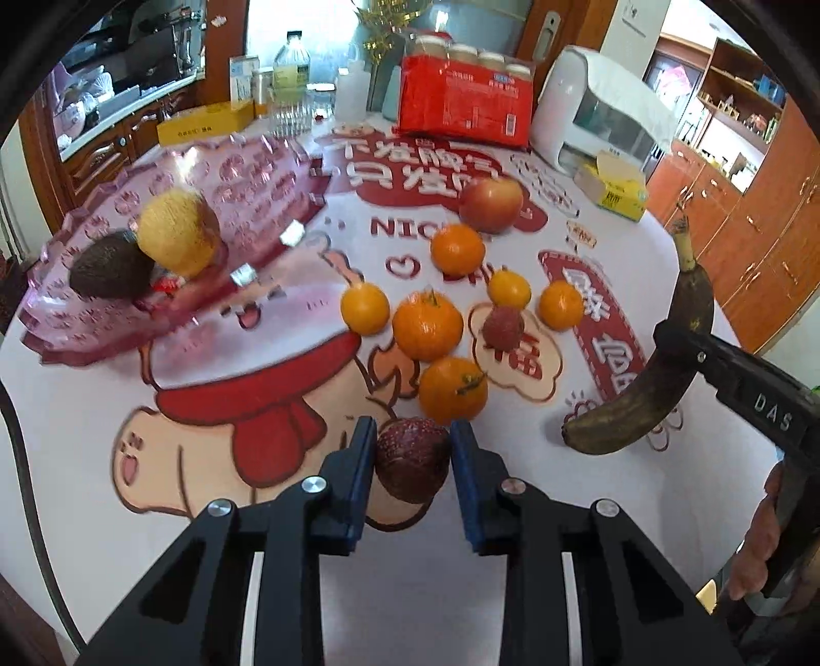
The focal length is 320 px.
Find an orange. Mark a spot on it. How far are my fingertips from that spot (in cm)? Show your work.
Where the fingertips would meet: pixel (407, 429), depth ≈ 13.1 cm
Orange: pixel (428, 327), depth ≈ 18.5 cm
Ahead = object depth − fingertip depth = 18.5 − 13.1 = 5.4 cm
Right of the fingertips ≈ 1.2 cm
Down from the fingertips ≈ -4.7 cm
Straight-line distance = √(ahead² + right² + down²) = √(5.4² + 1.2² + (-4.7)²) = 7.3 cm
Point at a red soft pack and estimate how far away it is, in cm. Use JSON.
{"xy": [448, 98], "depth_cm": 40.9}
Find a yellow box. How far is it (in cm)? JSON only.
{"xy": [613, 183], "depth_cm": 43.8}
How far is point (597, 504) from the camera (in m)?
0.066
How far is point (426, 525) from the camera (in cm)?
15.1
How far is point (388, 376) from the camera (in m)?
0.198
